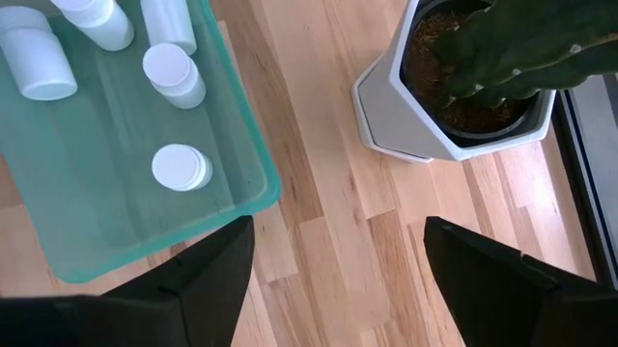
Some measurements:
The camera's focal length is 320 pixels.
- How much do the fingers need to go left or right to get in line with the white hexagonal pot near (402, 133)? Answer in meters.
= 0.061 right
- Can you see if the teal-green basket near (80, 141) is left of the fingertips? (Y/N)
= Y
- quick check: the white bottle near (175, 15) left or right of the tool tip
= left
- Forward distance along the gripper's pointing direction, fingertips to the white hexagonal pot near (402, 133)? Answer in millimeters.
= 161
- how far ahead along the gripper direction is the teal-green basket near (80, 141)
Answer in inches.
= 7.7
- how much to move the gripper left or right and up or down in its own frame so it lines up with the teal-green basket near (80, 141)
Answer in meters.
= 0.238 left, 0.020 down
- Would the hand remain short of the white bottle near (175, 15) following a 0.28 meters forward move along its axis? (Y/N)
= N
